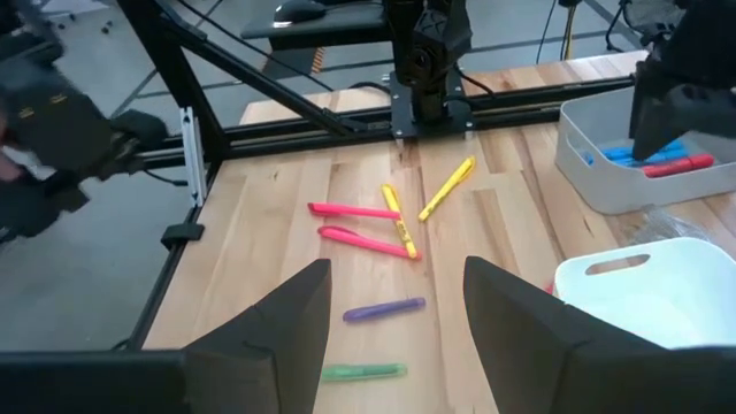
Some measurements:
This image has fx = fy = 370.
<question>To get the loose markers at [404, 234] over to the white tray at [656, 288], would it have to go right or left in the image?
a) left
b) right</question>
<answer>b</answer>
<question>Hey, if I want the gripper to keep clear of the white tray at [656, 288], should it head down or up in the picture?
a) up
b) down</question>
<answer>a</answer>
